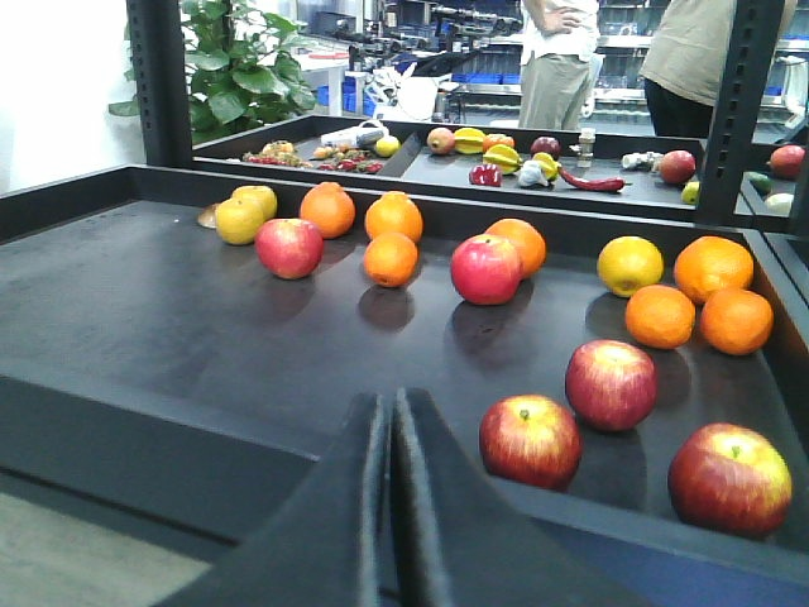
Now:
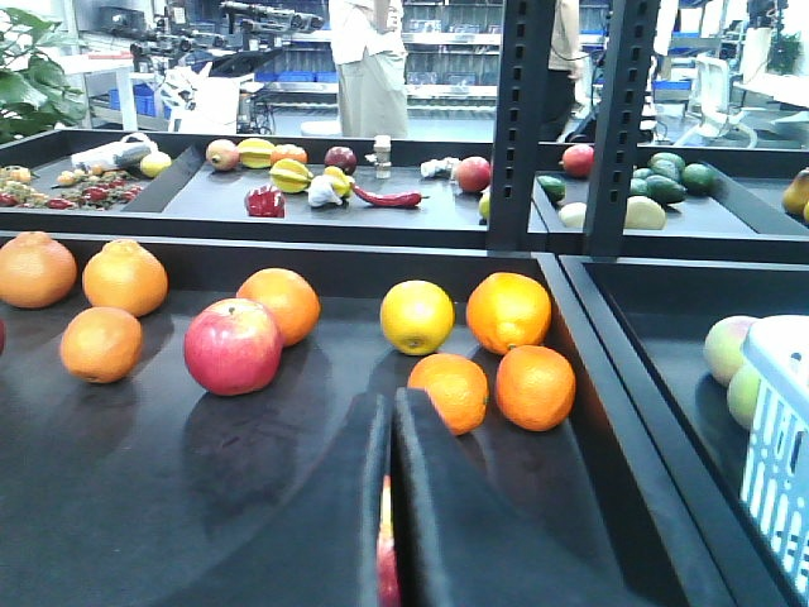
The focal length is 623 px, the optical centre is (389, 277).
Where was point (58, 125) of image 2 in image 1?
[291, 114]
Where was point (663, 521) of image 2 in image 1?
out of view
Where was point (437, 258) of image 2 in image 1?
[648, 226]
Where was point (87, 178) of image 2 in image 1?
[335, 154]
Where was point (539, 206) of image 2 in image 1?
[746, 195]
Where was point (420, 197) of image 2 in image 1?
[623, 184]
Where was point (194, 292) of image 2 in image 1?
[436, 239]
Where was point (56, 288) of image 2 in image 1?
[342, 225]
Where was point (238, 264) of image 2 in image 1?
[471, 221]
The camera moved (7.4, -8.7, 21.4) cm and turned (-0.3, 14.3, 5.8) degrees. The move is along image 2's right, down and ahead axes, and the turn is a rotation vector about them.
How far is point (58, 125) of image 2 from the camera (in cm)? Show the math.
Same point in image 1: (291, 114)
Lens distortion: small
With the camera's turn undone = (291, 114) rotated by (0.3, -14.3, -5.8) degrees = (103, 117)
Shift in x = 103 - 58 = 45 px
Pixels from centre = 103 - 389 = -286 px
Depth = (focal length * move right - pixels from centre * move ahead) / shift = (623 * 7.4 - (-286) * 21.4) / 45 = (4610.2 - (-6120.4)) / 45 = 10730.6 / 45 = 238.5 cm
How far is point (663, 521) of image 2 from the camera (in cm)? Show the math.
Same point in image 1: out of view, so can't triangulate
Depth by eye ≈ 38.5 cm
